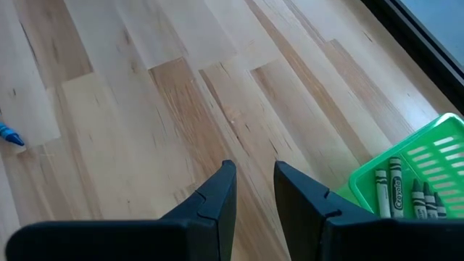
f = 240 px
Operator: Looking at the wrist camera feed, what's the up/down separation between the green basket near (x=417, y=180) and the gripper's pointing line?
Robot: down 63 millimetres
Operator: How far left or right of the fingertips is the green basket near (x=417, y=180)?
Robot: right 156 millimetres
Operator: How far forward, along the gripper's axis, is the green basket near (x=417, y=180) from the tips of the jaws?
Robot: around 90 millimetres
